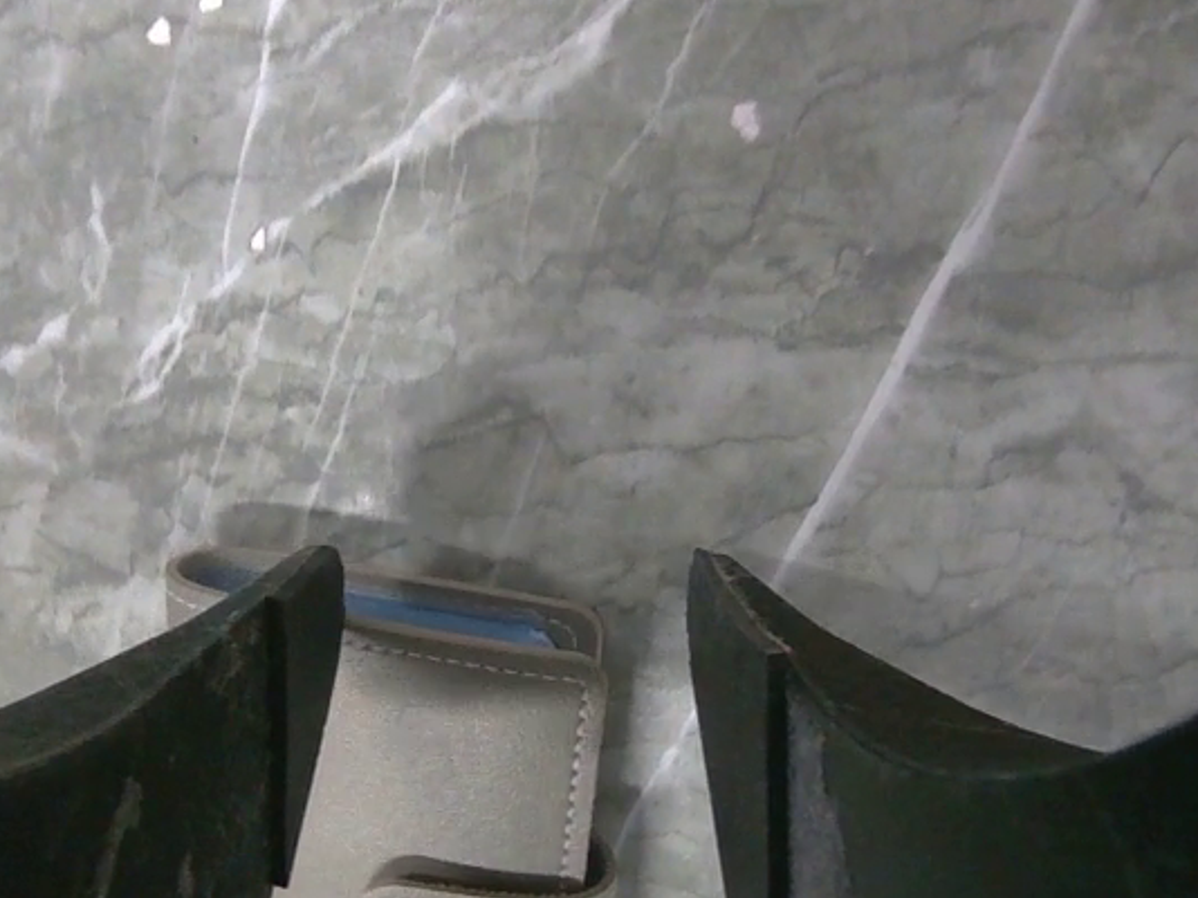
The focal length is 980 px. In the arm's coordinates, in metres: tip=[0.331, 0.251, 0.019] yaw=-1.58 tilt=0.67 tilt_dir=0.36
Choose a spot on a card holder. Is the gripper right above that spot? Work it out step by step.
Card holder: at (445, 896)
Spot straight below the gripper: (536, 550)
Error right in the picture ≈ -0.009 m
Error up in the picture ≈ -0.051 m
Picture right, in the arm's axes = (cos(yaw), sin(yaw)) = (cos(-1.58), sin(-1.58)) = (-0.009, -1.000)
Picture up, in the arm's axes = (-sin(yaw), cos(yaw)) = (1.000, -0.009)
Move = error right * picture right + error up * picture up = -0.009 * (-0.009, -1.000) + (-0.051) * (1.000, -0.009) = (-0.051, 0.009) m
New position = tip + move = (0.331, 0.251) + (-0.051, 0.009) = (0.280, 0.260) m
Distance to move = sqrt((-0.051)^2 + 0.009^2) = 0.052 m
Lined up (within 0.02 m)? 0.052 >= 0.02, so no
